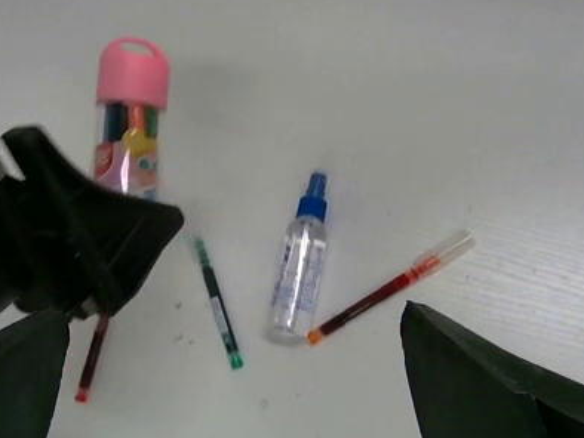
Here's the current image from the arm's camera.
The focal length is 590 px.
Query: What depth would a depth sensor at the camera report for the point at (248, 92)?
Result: 53.2 cm
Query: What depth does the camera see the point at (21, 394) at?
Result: 11.6 cm
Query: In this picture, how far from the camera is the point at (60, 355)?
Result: 14.1 cm
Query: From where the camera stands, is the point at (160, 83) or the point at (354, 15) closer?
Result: The point at (160, 83)
